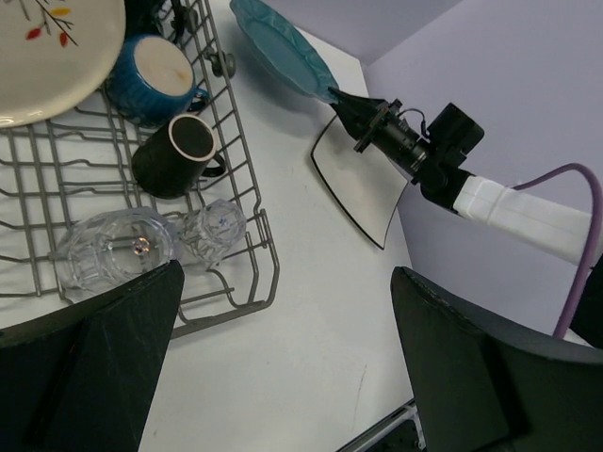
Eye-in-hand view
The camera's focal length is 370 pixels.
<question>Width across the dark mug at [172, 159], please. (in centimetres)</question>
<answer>6.7</answer>
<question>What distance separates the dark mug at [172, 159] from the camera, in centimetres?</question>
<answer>34.4</answer>
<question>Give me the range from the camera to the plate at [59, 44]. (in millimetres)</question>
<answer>285</answer>
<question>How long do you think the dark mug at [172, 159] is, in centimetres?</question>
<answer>9.5</answer>
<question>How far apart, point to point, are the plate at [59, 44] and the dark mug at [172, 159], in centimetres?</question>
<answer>12.1</answer>
